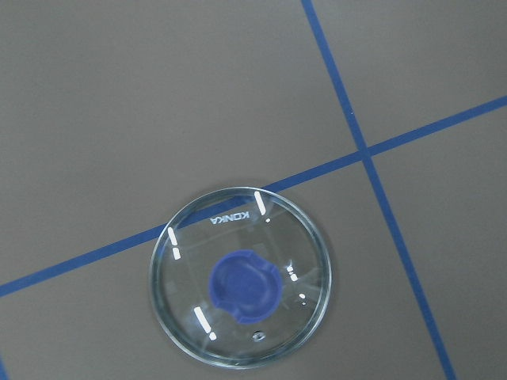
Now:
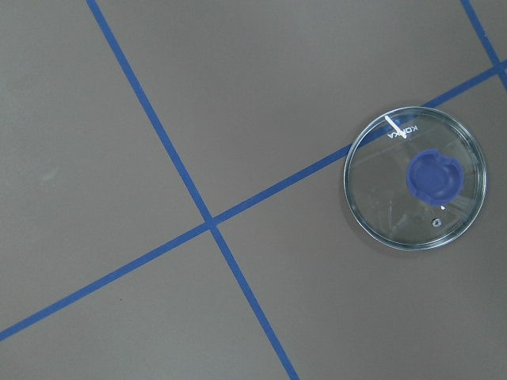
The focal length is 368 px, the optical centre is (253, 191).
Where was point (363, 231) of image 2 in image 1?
[171, 335]
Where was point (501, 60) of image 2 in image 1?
[368, 145]
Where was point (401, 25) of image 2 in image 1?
[252, 87]
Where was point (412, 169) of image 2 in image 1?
[218, 272]
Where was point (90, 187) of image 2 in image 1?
out of view
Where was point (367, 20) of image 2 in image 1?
[212, 74]
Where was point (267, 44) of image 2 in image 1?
[82, 86]
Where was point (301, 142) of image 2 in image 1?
[107, 211]
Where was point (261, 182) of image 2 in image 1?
[47, 256]
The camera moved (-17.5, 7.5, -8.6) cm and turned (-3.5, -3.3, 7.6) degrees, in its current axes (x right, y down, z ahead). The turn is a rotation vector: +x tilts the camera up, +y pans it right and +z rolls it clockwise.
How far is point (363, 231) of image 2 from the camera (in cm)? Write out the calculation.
Same point in image 1: (171, 335)
Lens distortion: small
With the camera's turn undone = (171, 335) rotated by (3.5, 3.3, -7.6) degrees = (212, 316)
Disparity in x = 212 - 363 = -151 px
Pixels from centre = 212 - 253 = -41 px
Depth = (focal length · move right - pixels from centre · move ahead) / disparity = (368 · (-17.5) - (-41) · (-8.6)) / (-151) = (-6440 - 352.6) / (-151) = -6792.6 / (-151) = 45.0 cm
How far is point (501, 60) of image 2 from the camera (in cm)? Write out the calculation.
Same point in image 1: (368, 145)
Lens distortion: small
With the camera's turn undone = (368, 145) rotated by (3.5, 3.3, -7.6) degrees = (384, 104)
Disparity in x = 384 - 501 = -117 px
Pixels from centre = 384 - 253 = 131 px
Depth = (focal length · move right - pixels from centre · move ahead) / disparity = (368 · (-17.5) - 131 · (-8.6)) / (-117) = (-6440 - (-1126.6)) / (-117) = -5313.4 / (-117) = 45.4 cm
